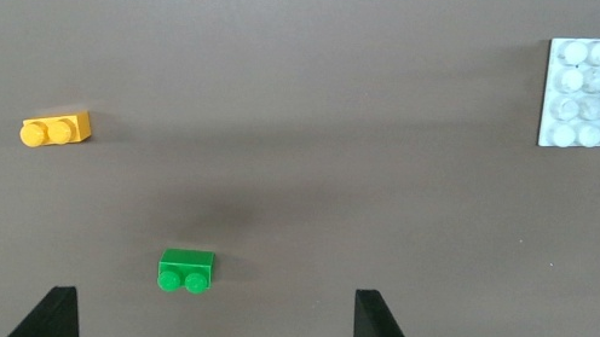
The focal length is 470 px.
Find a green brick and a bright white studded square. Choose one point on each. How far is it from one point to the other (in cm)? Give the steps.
Green brick: at (186, 268), depth ~ 56.2 cm
Bright white studded square: at (587, 68), depth ~ 53.8 cm
Offset across the image ~ 52.4 cm
Depth offset = 56.2 - 53.8 = 2.4 cm
Straight-line distance = sqrt(offset across the image**2 + depth offset**2) = sqrt(52.4**2 + 2.4**2) = 52.5 cm
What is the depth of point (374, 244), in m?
0.59
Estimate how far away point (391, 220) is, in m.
0.59
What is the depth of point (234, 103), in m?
0.56
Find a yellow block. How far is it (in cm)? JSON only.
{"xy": [57, 129], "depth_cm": 51.7}
